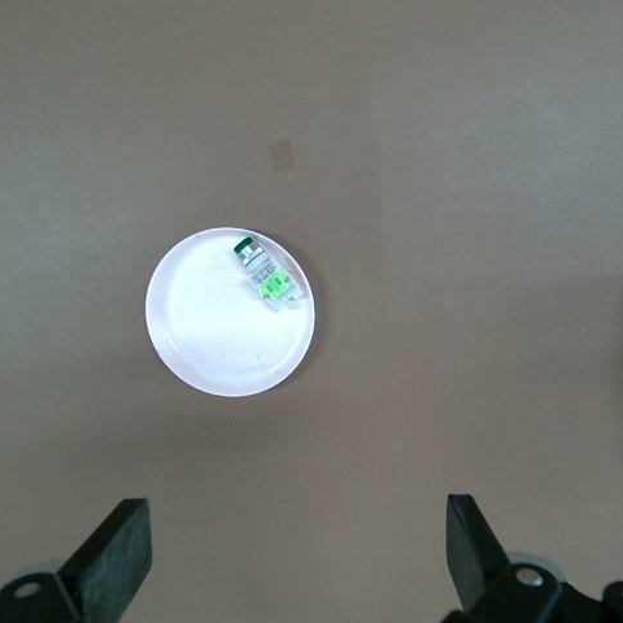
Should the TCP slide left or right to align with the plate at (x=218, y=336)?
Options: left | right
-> left
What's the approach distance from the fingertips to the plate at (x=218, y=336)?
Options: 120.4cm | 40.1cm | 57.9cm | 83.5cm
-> 40.1cm
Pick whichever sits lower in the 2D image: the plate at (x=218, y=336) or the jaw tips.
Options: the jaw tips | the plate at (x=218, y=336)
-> the jaw tips
